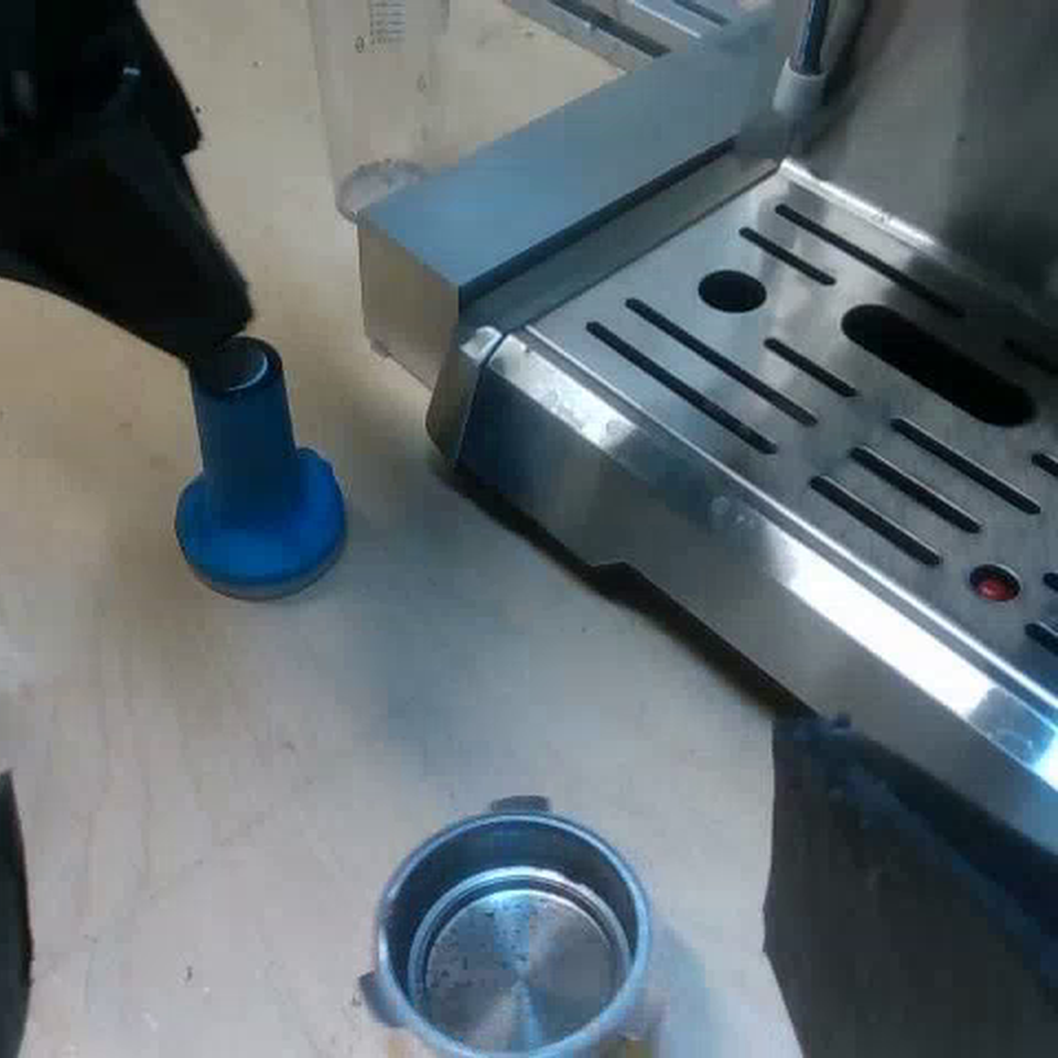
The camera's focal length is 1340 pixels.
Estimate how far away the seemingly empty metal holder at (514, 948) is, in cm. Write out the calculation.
Actual span ~ 5.7 cm
Edges: (378, 926), (651, 926)
Span in pixels = 651 - 378 = 273 px
Distance from the camera = focal length * actual span / span in pixels = 1340 * 5.7 / 273 = 28.0 cm
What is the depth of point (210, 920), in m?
0.331
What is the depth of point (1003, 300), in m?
0.380
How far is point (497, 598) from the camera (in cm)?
39.2
